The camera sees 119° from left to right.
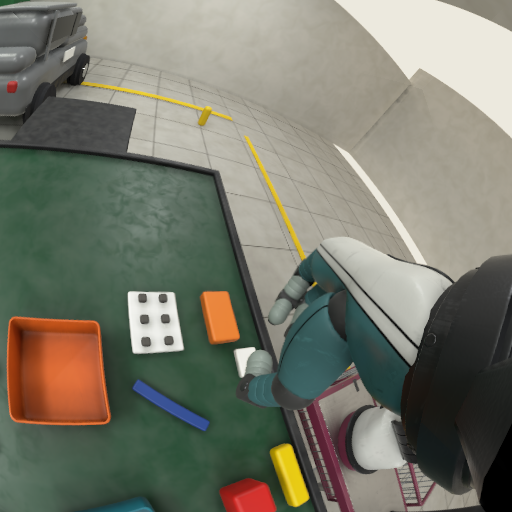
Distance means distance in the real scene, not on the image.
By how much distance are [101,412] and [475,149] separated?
663.5cm

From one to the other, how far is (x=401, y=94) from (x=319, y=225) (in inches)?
228.44

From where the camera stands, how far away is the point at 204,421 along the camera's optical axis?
29.1 cm

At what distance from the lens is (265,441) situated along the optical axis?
1.044 ft

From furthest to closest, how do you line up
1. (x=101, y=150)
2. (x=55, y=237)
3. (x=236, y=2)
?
(x=236, y=2) → (x=101, y=150) → (x=55, y=237)

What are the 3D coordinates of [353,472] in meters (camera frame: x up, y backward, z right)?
(-0.489, -0.373, 0.220)

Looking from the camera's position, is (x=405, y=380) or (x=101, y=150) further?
(x=101, y=150)

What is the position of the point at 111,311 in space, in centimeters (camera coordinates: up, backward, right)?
(-8.4, -32.2, -21.8)

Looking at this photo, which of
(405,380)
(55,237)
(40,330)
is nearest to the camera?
(405,380)

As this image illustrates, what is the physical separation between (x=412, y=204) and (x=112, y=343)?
6.375 metres

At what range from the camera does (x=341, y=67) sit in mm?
4218

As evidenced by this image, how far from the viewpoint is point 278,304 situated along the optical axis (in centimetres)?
17.8

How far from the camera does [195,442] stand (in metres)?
0.271

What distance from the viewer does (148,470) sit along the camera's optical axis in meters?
0.214

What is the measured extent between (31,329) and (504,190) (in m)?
6.349

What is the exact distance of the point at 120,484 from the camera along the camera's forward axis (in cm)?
18.2

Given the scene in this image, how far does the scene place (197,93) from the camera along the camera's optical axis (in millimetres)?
3495

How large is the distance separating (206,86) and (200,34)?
1111 millimetres

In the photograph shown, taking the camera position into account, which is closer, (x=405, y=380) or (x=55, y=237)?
(x=405, y=380)

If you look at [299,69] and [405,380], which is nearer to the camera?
[405,380]

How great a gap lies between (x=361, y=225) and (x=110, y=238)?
3.696m

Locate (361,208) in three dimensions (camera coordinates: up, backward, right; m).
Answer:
(0.840, -4.032, 1.865)

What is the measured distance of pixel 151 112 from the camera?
2414 millimetres
